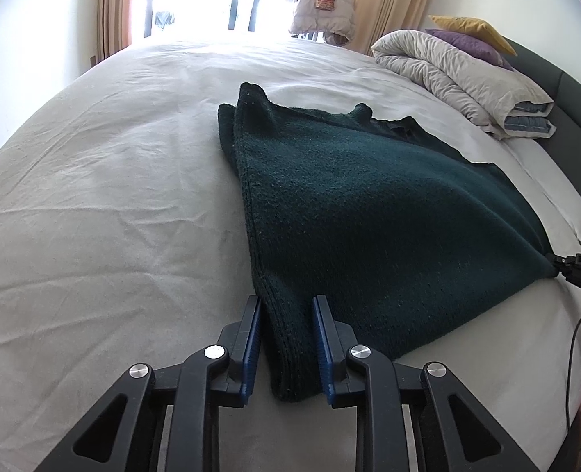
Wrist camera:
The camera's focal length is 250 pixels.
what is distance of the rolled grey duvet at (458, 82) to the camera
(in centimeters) approx. 77.8 centimeters
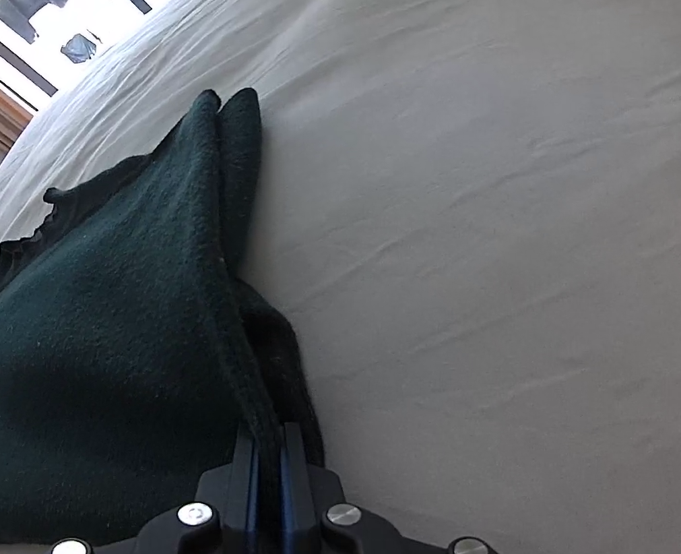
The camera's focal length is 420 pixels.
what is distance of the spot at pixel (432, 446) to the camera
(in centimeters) approx. 11.2 centimeters
